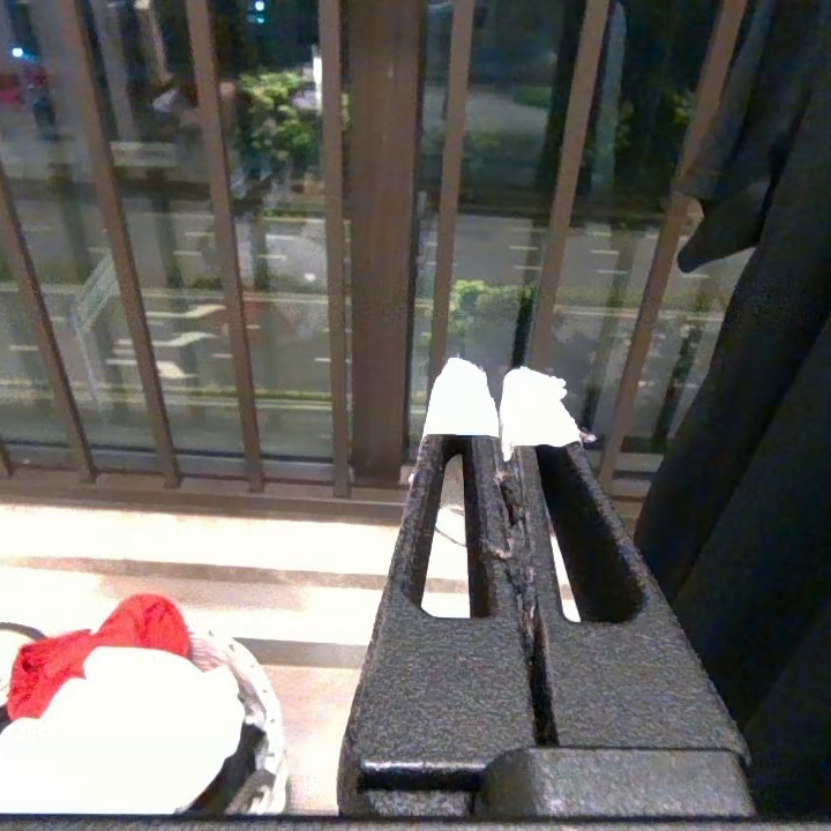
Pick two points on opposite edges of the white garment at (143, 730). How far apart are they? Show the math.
Physical span ≈ 24.1 cm
Opposite edges: (4, 730), (239, 730)
Span in the image = 239 - 4 = 235 px
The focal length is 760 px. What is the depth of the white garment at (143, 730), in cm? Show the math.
Depth = focal length * physical span / span in the image = 760 * 24.1 / 235 = 77.9 cm
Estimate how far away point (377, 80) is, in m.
0.75
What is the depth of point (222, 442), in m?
1.12
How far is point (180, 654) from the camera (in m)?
0.91
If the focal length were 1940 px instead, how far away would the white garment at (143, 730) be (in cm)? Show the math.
Depth = focal length * physical span / span in the image = 1940 * 24.1 / 235 = 199.0 cm
